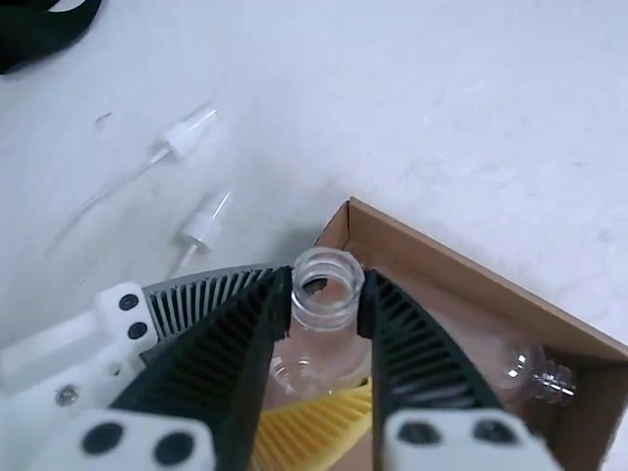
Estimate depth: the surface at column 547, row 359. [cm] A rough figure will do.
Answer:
Roughly 25 cm
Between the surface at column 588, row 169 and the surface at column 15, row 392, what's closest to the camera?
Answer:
The surface at column 15, row 392
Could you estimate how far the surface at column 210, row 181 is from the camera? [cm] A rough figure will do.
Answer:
Roughly 31 cm
